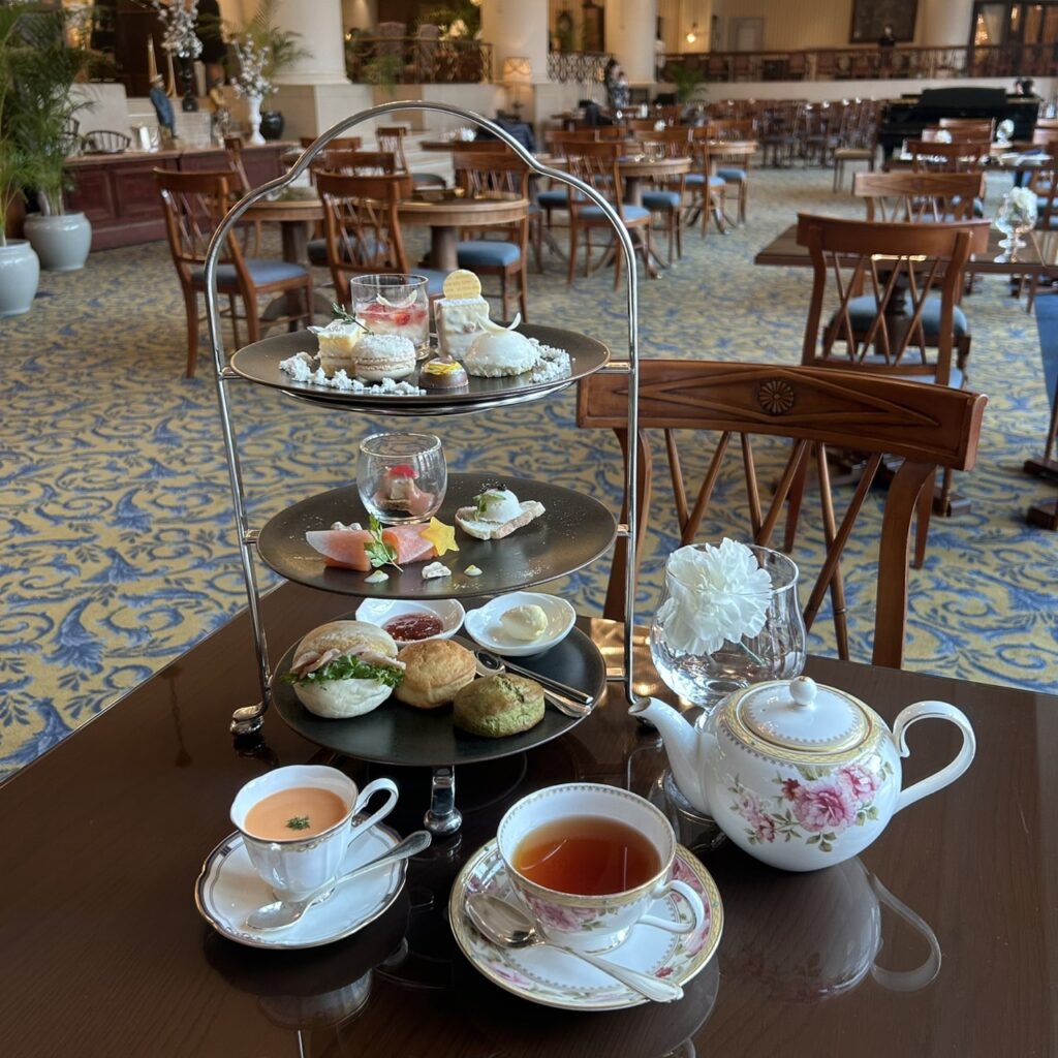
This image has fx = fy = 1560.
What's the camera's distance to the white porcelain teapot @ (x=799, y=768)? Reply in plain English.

It's 899 millimetres away.

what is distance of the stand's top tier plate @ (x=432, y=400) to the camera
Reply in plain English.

Estimated at 941 millimetres.

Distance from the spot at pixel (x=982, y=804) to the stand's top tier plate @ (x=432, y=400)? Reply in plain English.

Straight line: 432 millimetres.

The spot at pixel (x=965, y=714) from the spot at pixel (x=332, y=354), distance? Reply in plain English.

I get 500 millimetres.

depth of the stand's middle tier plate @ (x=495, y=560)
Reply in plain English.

The camera is 1024 millimetres from the stand's middle tier plate @ (x=495, y=560).

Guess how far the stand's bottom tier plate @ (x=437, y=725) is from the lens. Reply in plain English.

Roughly 1027 millimetres.

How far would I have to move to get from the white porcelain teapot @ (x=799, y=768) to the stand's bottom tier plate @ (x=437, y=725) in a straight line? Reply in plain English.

Roughly 251 millimetres in a straight line.

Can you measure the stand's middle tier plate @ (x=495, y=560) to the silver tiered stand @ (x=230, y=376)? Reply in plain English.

Straight line: 211 millimetres.

